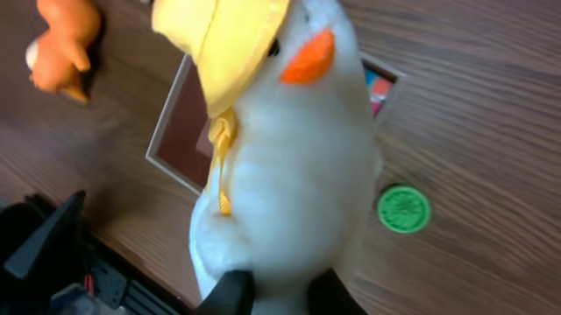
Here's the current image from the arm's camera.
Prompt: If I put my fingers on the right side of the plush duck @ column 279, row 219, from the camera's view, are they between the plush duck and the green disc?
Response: yes

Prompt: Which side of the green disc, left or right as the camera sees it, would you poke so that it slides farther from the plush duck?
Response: left

